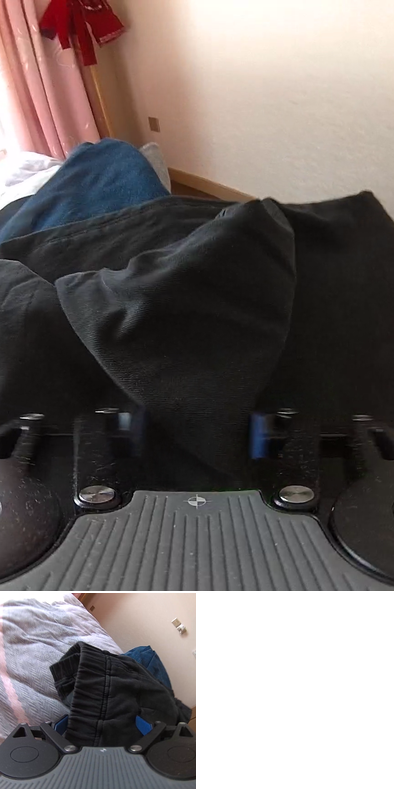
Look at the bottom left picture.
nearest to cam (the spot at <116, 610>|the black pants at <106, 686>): the black pants at <106, 686>
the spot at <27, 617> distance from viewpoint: 283 mm
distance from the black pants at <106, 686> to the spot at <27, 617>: 397 mm
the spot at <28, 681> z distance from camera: 212 mm
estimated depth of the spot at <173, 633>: 837 mm
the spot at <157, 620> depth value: 883 mm
